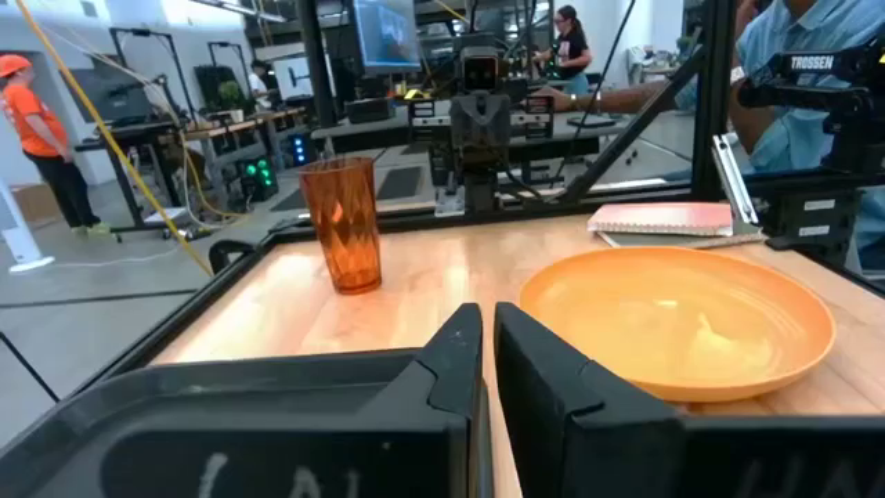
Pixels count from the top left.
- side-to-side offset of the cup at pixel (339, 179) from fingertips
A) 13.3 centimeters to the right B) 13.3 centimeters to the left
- B
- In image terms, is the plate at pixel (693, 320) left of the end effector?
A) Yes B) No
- B
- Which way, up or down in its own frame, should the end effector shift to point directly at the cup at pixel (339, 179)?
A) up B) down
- B
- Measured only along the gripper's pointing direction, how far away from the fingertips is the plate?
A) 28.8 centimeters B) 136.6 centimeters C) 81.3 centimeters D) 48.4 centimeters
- A
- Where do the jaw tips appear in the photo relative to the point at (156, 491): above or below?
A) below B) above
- B
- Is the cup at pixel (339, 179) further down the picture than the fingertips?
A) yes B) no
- B
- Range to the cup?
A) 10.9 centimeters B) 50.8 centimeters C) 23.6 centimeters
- B
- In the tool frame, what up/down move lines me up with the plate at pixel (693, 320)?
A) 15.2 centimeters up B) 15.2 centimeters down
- B
